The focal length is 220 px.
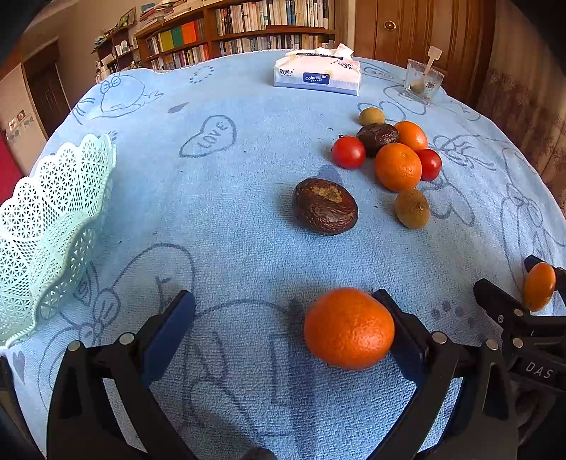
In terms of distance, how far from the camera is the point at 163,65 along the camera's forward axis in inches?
48.01

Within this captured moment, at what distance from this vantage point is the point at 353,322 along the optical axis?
0.071 meters

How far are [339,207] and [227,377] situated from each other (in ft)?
0.348

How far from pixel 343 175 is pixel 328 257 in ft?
0.243

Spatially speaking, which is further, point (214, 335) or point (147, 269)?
point (147, 269)

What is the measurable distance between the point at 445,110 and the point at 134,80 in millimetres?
604

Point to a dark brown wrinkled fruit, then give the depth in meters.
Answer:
[325,211], 0.116 meters

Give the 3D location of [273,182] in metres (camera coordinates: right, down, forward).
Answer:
(-0.005, -0.036, 0.159)

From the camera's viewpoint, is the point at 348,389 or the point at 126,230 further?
the point at 126,230

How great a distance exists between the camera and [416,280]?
11.1 centimetres

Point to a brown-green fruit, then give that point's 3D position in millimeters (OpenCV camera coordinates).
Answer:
[412, 209], at (85, -14, 121)

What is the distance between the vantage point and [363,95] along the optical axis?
26.0 centimetres

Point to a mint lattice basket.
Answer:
(53, 219)

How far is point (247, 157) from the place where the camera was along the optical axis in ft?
0.586

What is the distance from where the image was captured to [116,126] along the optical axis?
0.792 ft

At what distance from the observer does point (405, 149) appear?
0.447 feet

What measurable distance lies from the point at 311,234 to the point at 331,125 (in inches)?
5.58

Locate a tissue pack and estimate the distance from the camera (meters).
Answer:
(318, 76), 0.248 meters

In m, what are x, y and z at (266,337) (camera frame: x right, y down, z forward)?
(-0.007, 0.051, 0.097)

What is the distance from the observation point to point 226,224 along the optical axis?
0.453ft

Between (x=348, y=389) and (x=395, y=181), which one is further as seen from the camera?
(x=395, y=181)

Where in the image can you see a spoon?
[434, 54]

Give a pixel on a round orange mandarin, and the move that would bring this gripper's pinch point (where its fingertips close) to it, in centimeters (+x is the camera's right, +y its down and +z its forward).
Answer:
[348,329], offset (2.5, 0.0, -6.1)
